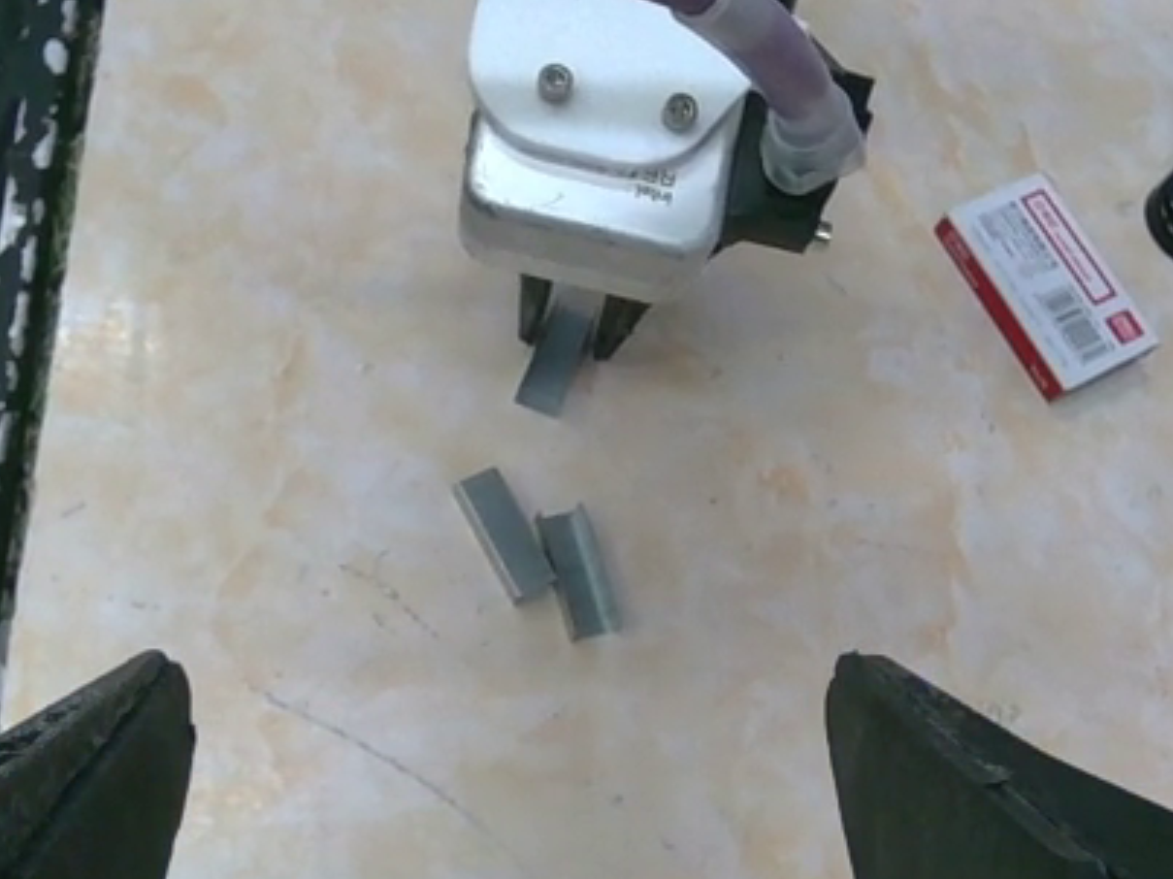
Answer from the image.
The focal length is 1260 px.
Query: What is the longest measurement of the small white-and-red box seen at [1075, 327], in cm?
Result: Approx. 6.7 centimetres
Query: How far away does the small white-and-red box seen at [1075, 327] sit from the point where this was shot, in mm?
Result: Approx. 388 millimetres
